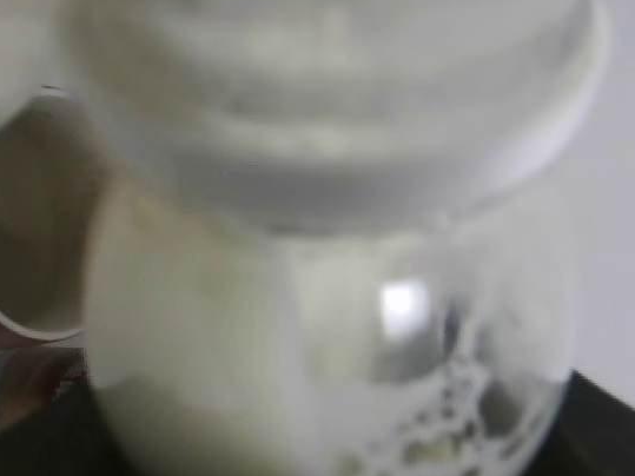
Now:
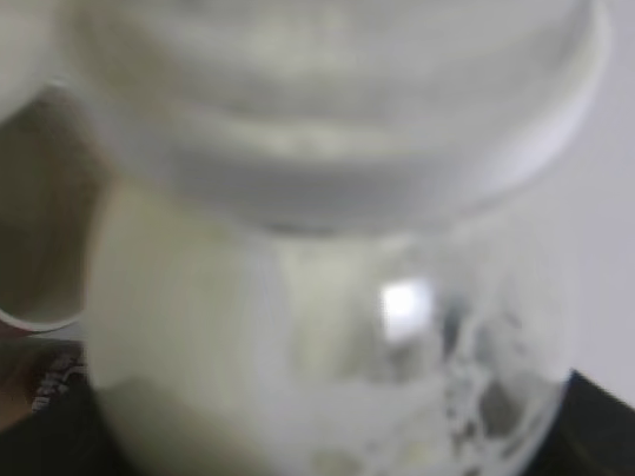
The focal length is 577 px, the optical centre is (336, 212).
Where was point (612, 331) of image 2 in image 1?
[628, 322]
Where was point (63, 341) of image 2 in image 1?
[73, 349]
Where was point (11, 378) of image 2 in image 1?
[25, 388]
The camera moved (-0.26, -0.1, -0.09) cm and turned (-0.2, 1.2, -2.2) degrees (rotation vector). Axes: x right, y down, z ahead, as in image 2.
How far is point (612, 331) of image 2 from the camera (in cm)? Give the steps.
Same point in image 1: (628, 322)
Lens distortion: small
With the camera's turn undone = (628, 322) rotated by (0.2, -1.2, 2.2) degrees = (608, 330)
Parallax in x = 608 - 612 = -4 px, too small to triangulate
Depth by eye ~ 36.0 cm
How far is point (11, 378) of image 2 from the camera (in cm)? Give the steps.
Same point in image 1: (25, 388)
Lens distortion: small
With the camera's turn undone = (25, 388) rotated by (0.2, -1.2, 2.2) degrees = (3, 375)
Parallax in x = 3 - 11 = -8 px, too small to triangulate
Depth by eye ~ 22.7 cm
